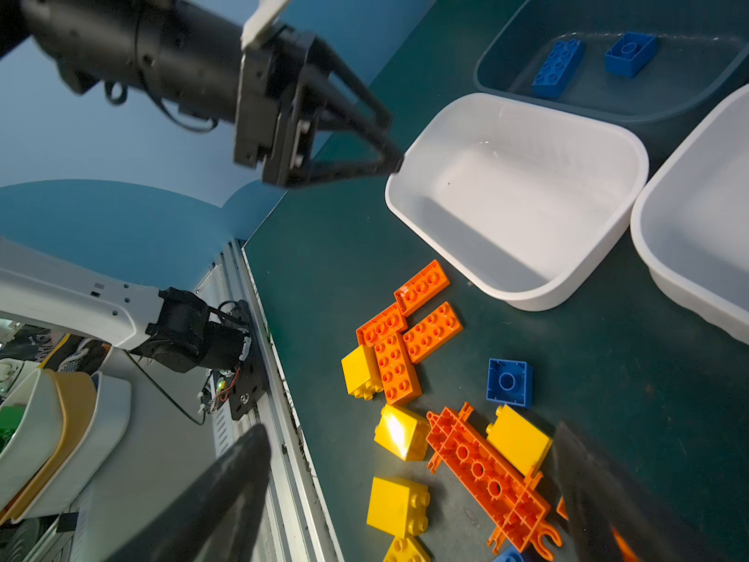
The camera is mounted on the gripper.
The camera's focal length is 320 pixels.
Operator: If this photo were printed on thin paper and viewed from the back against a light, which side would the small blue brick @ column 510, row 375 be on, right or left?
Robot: Left.
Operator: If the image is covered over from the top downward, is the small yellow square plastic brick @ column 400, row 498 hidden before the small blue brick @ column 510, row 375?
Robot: No.
